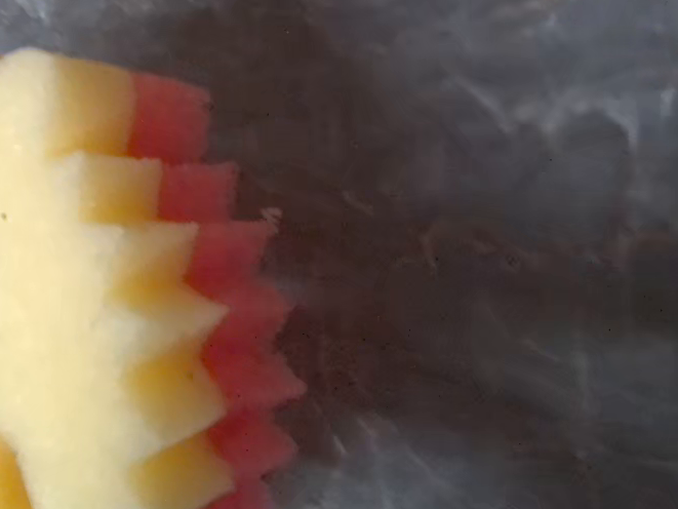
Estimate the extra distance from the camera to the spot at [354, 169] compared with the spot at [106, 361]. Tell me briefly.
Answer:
Close to 7.7 centimetres.
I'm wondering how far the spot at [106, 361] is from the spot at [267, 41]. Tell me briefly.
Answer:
10.4 centimetres
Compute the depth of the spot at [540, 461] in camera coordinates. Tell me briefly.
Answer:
Around 14.8 centimetres.
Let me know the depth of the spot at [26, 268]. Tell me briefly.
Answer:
The depth is 9.0 centimetres.
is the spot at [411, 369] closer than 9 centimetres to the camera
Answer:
no
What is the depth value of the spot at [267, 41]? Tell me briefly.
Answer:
The spot at [267, 41] sits about 16.8 centimetres away.
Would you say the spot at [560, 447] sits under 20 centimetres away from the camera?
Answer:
yes
